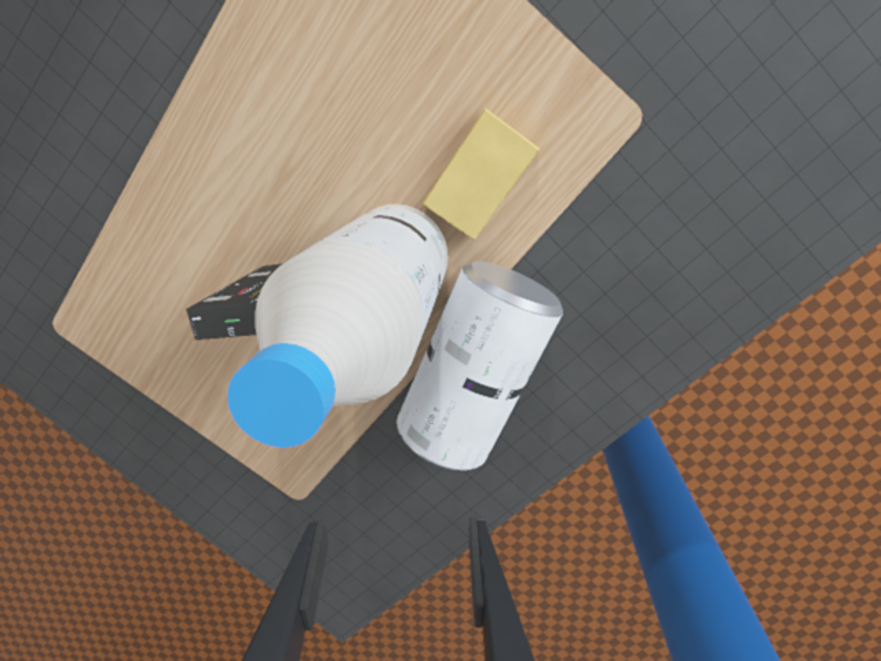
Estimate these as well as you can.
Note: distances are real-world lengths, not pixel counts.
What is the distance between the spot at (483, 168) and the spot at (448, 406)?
14 centimeters
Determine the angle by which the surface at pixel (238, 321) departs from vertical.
90°
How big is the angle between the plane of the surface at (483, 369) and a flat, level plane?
1°
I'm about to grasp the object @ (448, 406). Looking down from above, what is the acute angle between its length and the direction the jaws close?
68°
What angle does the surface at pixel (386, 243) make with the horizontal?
90°
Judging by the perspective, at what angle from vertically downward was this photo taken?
21°
